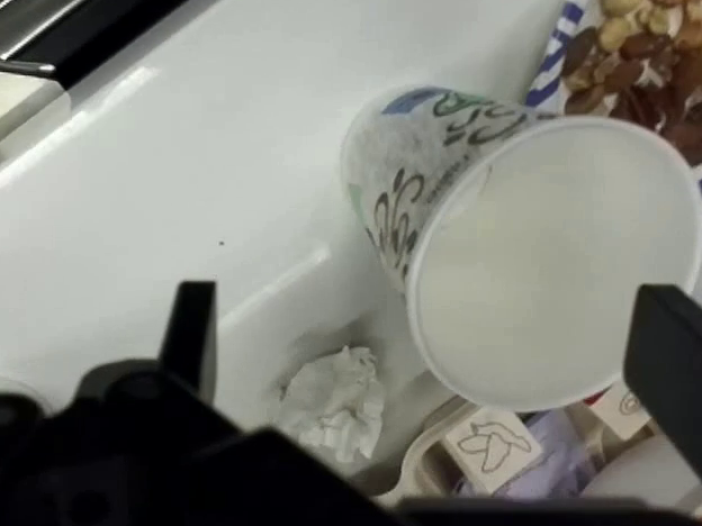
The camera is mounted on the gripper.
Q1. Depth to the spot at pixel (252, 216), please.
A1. Somewhere near 32.9 centimeters.

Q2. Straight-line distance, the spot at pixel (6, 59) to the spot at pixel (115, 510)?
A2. ~26.6 centimeters

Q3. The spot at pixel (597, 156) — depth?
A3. It's roughly 25.4 centimeters from the lens.

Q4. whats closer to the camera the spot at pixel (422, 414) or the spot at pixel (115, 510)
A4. The spot at pixel (115, 510) is nearer the lens.

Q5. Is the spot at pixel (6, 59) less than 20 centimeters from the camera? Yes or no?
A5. No

